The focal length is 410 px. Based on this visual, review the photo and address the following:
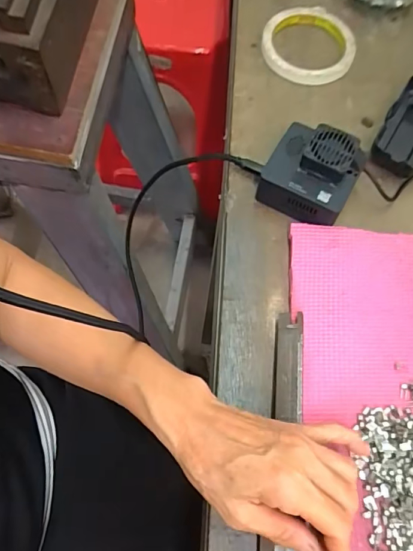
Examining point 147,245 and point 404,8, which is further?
point 147,245

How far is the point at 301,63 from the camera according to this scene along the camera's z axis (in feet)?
1.59

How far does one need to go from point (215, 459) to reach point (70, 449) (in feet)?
1.21

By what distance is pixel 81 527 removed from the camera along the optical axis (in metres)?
0.48

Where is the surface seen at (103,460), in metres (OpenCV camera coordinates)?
(-0.142, 0.256, 0.530)

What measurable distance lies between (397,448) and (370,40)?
0.43m

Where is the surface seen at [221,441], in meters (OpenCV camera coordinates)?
(0.009, 0.105, 0.246)

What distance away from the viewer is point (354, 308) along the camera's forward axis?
0.36 metres

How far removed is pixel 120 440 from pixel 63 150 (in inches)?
14.44

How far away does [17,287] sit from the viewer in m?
0.32

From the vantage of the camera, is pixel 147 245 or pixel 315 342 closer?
pixel 315 342

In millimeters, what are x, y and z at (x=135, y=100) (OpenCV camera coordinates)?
(-117, -274, 745)

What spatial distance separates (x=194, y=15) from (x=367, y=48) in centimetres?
55.5

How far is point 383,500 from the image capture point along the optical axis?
0.28 m

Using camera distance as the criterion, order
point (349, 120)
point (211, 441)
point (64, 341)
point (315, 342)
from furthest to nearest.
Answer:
point (349, 120), point (315, 342), point (64, 341), point (211, 441)

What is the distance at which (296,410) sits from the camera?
301 millimetres

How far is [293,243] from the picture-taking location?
38.2 cm

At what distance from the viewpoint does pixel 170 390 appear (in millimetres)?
275

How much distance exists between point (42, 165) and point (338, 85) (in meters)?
0.33

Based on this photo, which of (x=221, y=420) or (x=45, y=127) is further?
(x=45, y=127)

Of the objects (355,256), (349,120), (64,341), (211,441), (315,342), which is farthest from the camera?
(349,120)

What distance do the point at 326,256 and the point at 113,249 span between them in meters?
0.34

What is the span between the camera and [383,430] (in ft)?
1.00
